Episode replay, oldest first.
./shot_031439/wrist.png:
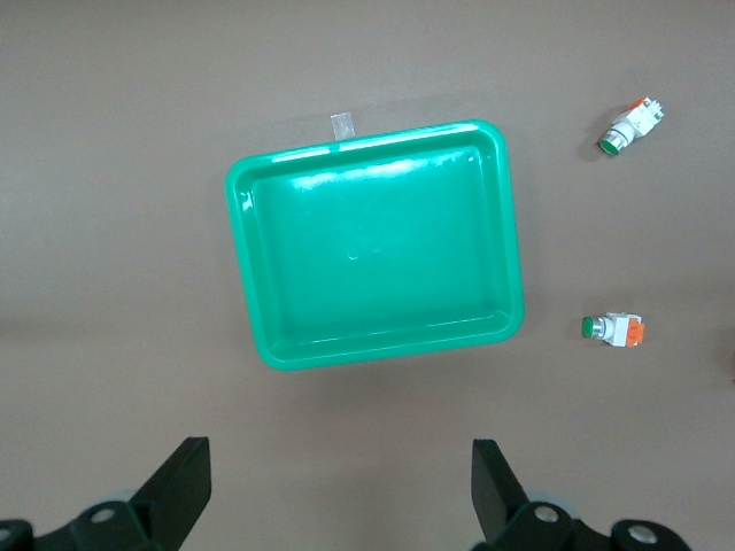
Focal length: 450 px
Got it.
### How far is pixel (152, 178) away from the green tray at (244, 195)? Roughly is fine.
130 mm

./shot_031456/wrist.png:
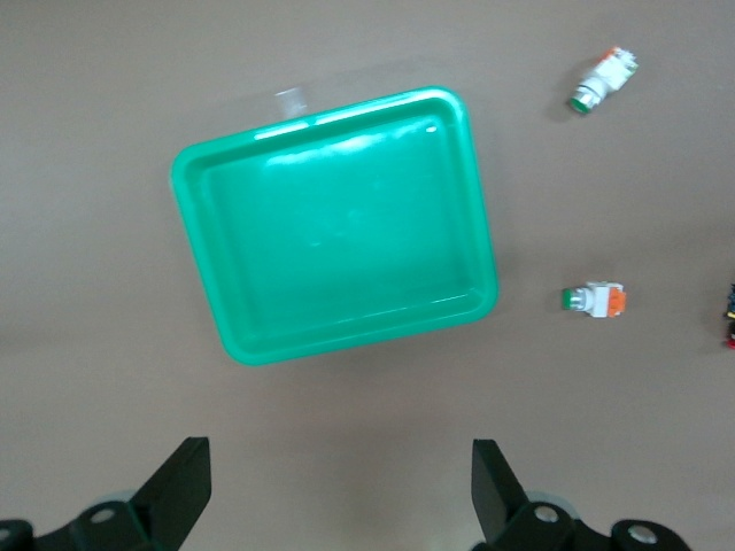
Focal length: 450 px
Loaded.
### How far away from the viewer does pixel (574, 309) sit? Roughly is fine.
545 mm

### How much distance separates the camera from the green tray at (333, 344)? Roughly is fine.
559 mm

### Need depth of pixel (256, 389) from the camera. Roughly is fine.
606 mm

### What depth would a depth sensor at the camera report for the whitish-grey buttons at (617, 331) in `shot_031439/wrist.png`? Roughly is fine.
553 mm

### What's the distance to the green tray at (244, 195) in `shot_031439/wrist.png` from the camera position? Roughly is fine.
551 mm

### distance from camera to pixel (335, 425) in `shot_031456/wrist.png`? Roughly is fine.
617 mm

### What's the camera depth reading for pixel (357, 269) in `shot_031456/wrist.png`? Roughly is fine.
557 mm

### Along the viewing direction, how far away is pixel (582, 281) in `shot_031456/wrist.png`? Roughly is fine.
554 mm

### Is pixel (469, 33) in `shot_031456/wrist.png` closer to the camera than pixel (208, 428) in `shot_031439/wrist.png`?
yep

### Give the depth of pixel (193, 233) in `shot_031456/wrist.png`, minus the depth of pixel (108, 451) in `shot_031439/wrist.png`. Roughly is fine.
-126 mm

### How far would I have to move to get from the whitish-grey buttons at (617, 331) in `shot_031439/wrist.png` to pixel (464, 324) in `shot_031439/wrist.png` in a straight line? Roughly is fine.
188 mm

